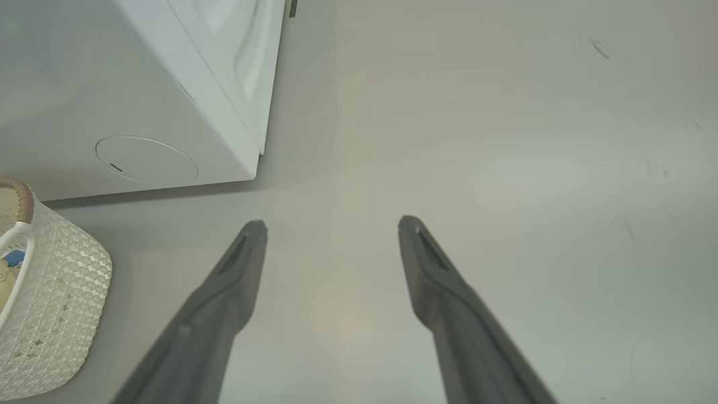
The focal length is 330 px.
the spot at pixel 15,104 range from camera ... 0.266 m
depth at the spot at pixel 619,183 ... 0.372 m
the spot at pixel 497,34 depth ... 0.500 m
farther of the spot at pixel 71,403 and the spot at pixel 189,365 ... The spot at pixel 71,403
